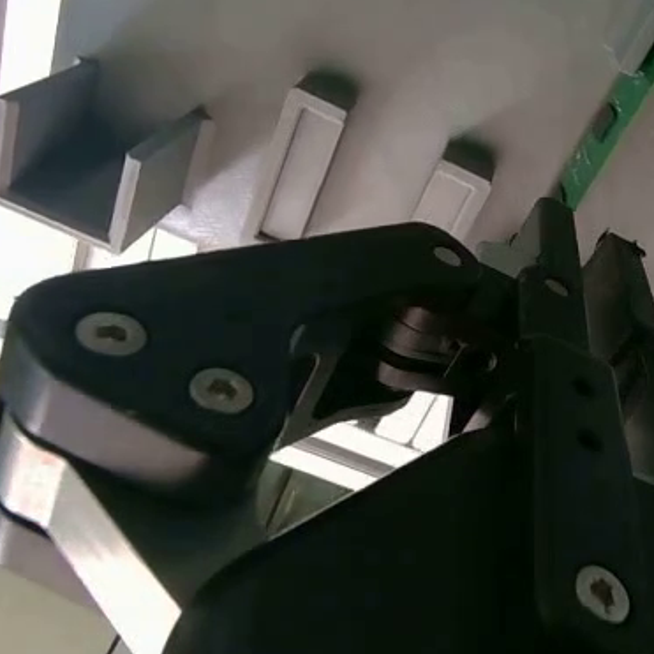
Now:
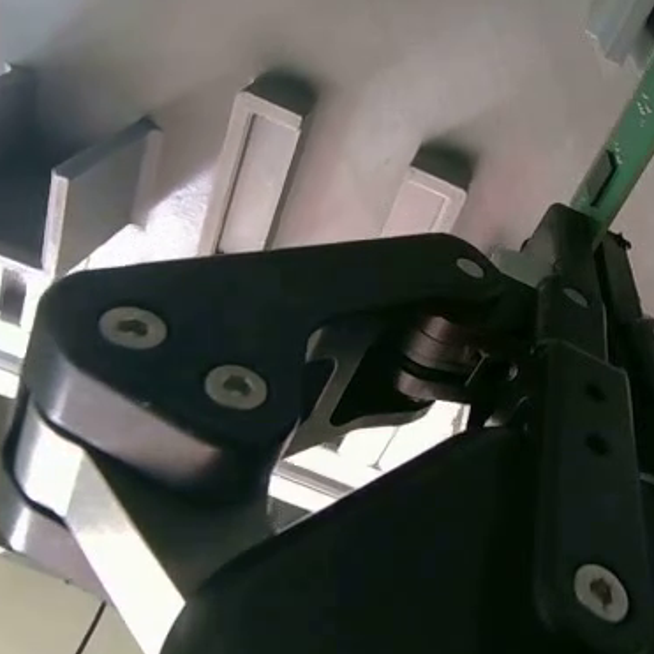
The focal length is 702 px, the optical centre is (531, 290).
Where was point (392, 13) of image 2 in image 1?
[427, 18]
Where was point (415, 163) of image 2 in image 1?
[445, 156]
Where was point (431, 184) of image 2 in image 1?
[459, 175]
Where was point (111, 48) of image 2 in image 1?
[171, 47]
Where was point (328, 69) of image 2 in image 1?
[368, 69]
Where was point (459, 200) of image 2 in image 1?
[484, 191]
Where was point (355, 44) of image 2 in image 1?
[393, 46]
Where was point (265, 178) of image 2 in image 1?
[308, 167]
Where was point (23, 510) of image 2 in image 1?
on the gripper
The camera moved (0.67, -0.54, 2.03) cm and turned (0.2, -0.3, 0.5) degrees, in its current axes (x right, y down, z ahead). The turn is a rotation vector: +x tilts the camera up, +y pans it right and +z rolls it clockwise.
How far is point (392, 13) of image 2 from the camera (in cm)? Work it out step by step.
Same point in image 1: (427, 18)
Lens distortion: small
Without the rotation = (427, 18) rotated by (-0.2, 0.3, -0.5) degrees = (429, 22)
Shift in x = 429 - 392 = 37 px
Pixels from centre = 429 - 531 = -102 px
Depth = (focal length * move right - pixels from centre * move ahead) / shift = (702 * 0.67 - (-102) * 2.03) / 37 = (470.34 - (-207.06)) / 37 = 677.4 / 37 = 18.3 cm
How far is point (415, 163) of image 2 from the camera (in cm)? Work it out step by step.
Same point in image 1: (445, 156)
Lens distortion: small
Without the rotation = (445, 156) rotated by (-0.2, 0.3, -0.5) degrees = (448, 159)
Shift in x = 448 - 415 = 33 px
Pixels from centre = 448 - 531 = -83 px
Depth = (focal length * move right - pixels from centre * move ahead) / shift = (702 * 0.67 - (-83) * 2.03) / 33 = (470.34 - (-168.49)) / 33 = 638.83 / 33 = 19.4 cm
